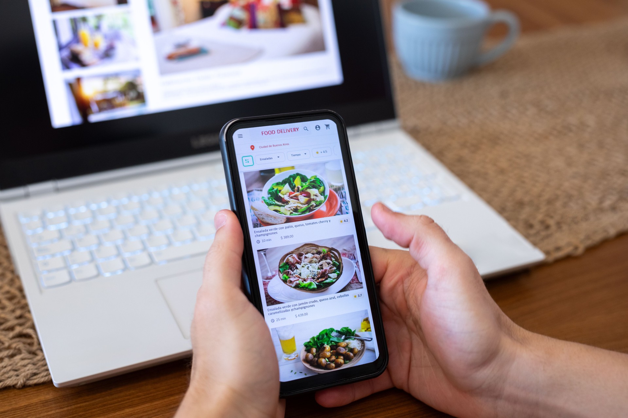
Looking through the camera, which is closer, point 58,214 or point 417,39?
point 58,214

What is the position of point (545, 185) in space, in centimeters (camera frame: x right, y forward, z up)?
(29, 64, 3)

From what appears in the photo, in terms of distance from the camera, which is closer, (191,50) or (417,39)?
(191,50)

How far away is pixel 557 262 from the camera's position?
1.73 ft

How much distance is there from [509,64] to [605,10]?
16.2 inches

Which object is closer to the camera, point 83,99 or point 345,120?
point 83,99

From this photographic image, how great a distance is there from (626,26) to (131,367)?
1126mm

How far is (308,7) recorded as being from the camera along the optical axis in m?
0.62

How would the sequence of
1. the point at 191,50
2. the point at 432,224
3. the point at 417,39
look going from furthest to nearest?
the point at 417,39
the point at 191,50
the point at 432,224

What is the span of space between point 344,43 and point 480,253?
32 centimetres

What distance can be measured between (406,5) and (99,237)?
630 millimetres

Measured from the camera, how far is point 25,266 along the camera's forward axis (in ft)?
1.55

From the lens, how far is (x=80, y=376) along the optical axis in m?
0.37

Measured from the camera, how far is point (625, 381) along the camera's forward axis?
35 cm

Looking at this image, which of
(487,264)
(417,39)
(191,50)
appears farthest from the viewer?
(417,39)

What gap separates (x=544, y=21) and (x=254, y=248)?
102cm

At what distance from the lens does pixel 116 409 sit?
0.38 m

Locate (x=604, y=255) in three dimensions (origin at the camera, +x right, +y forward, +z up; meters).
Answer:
(0.31, 0.54, -0.05)

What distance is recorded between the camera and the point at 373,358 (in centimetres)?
37

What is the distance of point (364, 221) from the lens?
540 mm

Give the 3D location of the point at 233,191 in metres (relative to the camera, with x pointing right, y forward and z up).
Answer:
(-0.06, 0.38, 0.01)

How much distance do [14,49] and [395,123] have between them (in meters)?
0.46

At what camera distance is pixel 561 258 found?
1.74 ft
